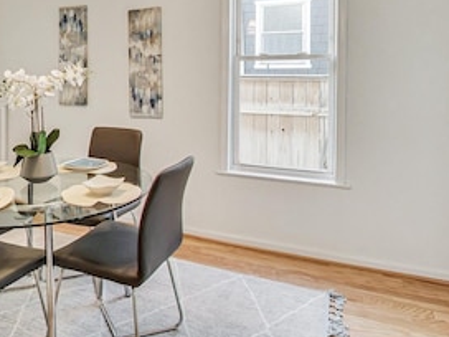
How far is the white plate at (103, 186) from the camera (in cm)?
204.9
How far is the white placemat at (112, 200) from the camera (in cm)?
197.4
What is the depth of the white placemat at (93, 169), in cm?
248.0
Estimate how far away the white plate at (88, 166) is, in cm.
255.2
